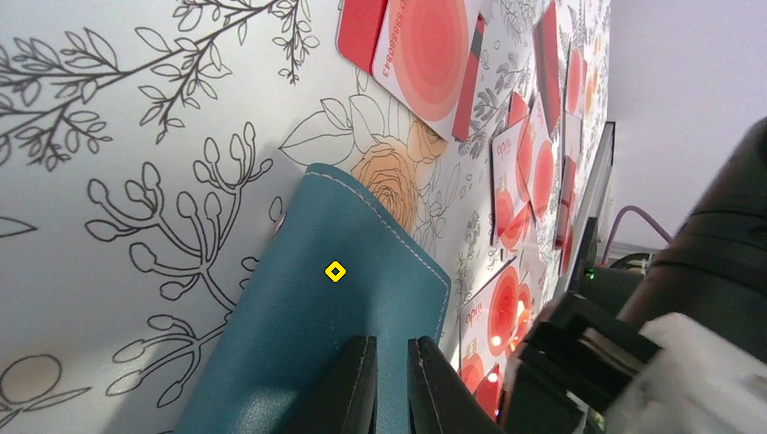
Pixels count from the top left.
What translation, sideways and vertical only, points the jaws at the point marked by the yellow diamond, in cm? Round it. Shift 1 cm left and 2 cm up.
